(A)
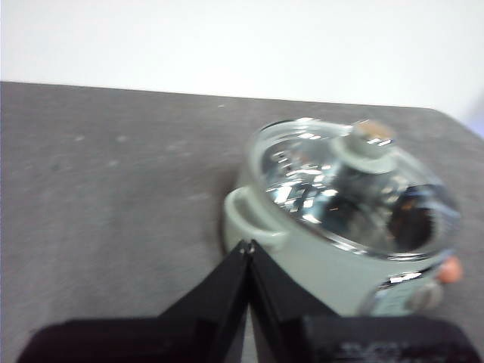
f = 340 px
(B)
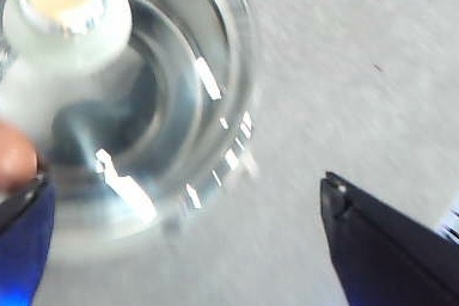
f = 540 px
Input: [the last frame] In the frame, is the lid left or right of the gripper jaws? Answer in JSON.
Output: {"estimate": "left"}
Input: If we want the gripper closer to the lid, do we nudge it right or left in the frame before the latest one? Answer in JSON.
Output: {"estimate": "right"}
